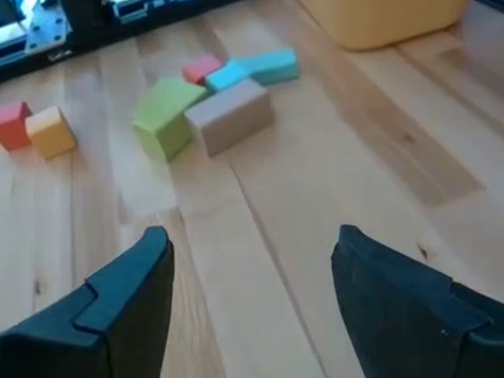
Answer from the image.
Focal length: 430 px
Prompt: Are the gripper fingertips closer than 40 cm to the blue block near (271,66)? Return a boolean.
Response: True

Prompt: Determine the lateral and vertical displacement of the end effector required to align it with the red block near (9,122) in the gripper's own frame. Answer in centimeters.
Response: 19.1 cm left, then 3.1 cm down.

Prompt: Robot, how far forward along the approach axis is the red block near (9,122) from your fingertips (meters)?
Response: Around 0.276 m.

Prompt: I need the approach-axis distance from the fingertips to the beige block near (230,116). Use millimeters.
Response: Around 215 mm.

